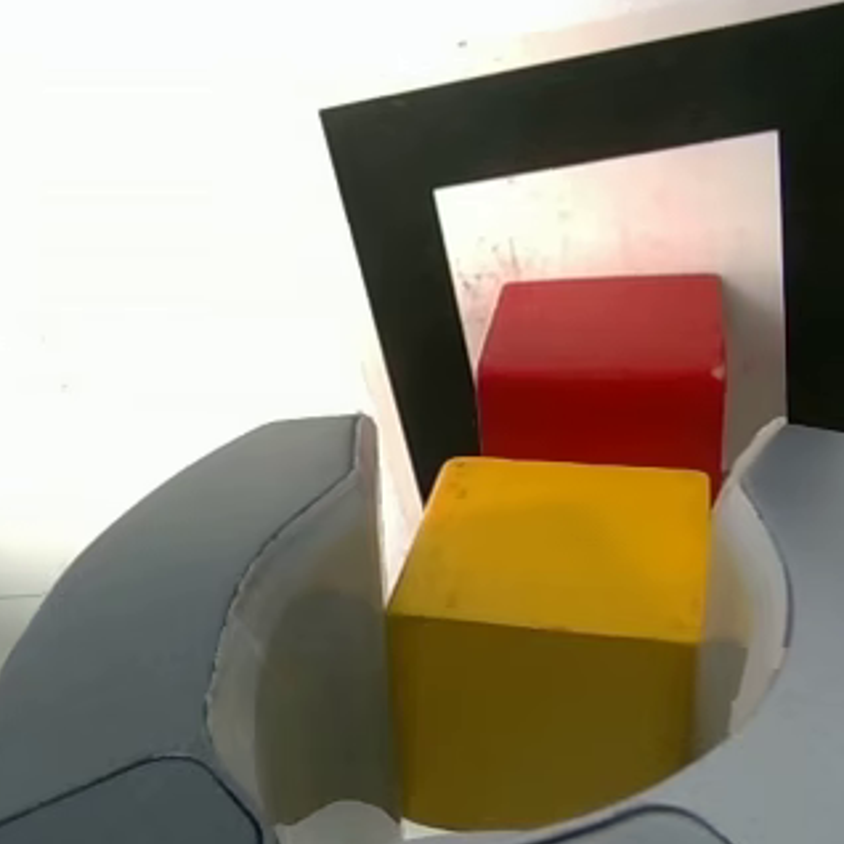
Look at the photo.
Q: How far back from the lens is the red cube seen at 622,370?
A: Looks like 16.9 cm.
